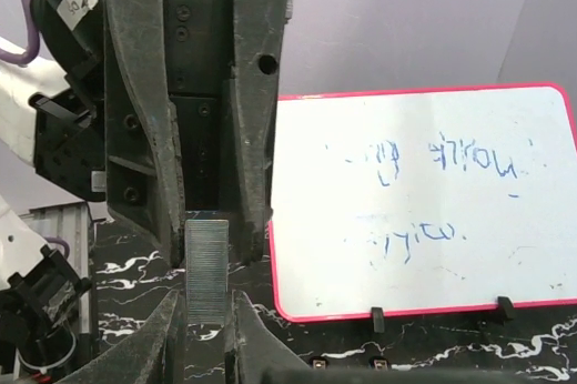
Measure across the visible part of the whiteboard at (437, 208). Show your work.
Actual size ≈ 29.4 cm
Opposite edges: (429, 90), (444, 311)
Apparent size = √((444 − 429)² + (311 − 90)²) = 222 px
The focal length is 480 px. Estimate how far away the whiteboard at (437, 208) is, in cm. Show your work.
Distance = focal length × actual size / apparent size = 480 × 29.4 / 222 = 63.6 cm
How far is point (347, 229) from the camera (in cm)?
60.2
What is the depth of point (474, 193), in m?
0.611
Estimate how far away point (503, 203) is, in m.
0.608
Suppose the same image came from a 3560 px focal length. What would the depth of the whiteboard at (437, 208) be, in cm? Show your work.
Distance = focal length × actual size / apparent size = 3560 × 29.4 / 222 = 471.5 cm
